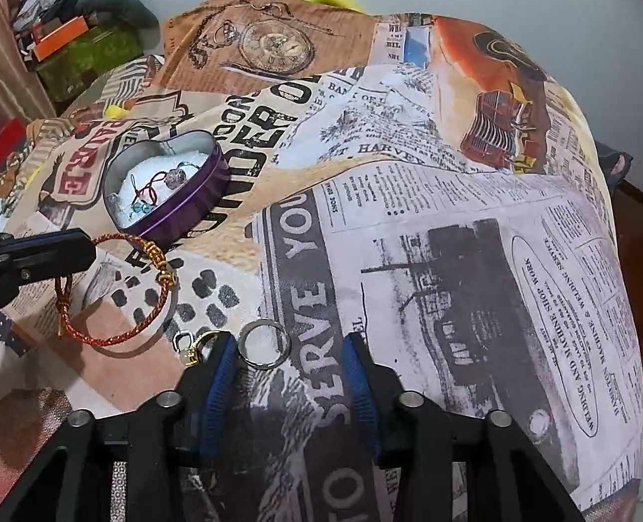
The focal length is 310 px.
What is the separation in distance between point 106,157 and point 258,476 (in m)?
0.314

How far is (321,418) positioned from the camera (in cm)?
10.5

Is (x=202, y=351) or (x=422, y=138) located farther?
(x=422, y=138)

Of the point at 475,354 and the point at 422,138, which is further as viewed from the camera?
the point at 422,138

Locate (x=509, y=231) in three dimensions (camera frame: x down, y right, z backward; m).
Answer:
(-0.019, 0.121, -0.170)

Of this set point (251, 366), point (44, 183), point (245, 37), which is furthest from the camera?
point (245, 37)

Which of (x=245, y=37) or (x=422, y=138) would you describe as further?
(x=245, y=37)

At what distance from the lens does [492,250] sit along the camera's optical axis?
0.531 ft

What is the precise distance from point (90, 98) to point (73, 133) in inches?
30.42

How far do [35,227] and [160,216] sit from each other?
17.0cm

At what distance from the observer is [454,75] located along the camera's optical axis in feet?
1.242

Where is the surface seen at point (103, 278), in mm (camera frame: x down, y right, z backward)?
(13, -157, -182)

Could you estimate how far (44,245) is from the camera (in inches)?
3.73

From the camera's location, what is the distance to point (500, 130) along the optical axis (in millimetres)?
303

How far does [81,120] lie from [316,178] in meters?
0.969

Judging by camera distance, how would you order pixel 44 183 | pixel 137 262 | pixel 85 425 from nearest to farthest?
pixel 85 425 < pixel 137 262 < pixel 44 183

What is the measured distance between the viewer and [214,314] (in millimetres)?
128

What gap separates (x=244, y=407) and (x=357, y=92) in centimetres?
30.9

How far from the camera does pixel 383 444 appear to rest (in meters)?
0.068

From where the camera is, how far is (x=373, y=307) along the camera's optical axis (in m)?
0.137

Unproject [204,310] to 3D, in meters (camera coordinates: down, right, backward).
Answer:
(0.022, -0.052, -0.128)

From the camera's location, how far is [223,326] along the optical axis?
0.414ft

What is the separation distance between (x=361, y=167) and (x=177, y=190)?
0.383 ft
